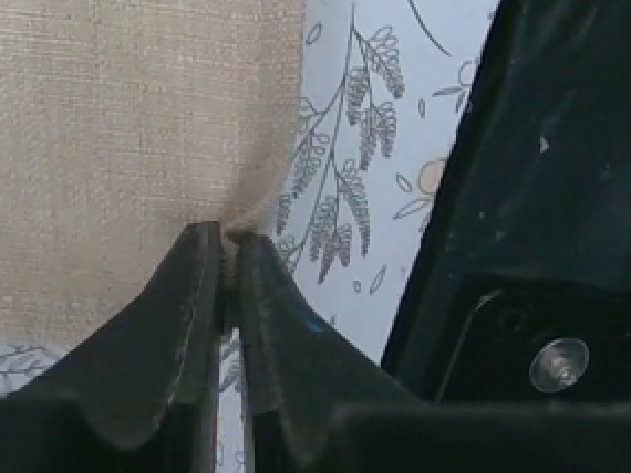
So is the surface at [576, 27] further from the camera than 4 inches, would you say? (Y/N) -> Y
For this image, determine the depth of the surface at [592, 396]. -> approx. 28.9 centimetres
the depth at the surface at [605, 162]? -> approx. 25.2 centimetres
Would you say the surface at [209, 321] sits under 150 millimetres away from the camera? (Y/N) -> Y
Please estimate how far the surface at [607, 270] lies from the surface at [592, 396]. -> approx. 4.4 centimetres
